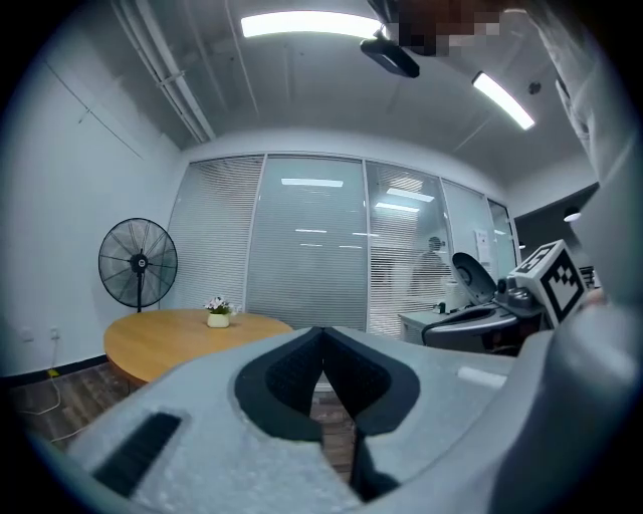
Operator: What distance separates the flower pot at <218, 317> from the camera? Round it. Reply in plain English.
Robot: Its depth is about 2 feet.
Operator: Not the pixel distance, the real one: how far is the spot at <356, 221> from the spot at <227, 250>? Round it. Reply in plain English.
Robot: Around 4 feet, point to point.
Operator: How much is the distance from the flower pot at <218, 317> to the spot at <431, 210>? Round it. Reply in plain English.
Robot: Roughly 7 feet in a straight line.
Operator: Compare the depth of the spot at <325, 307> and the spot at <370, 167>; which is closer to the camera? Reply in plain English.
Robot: The spot at <325, 307> is closer to the camera.
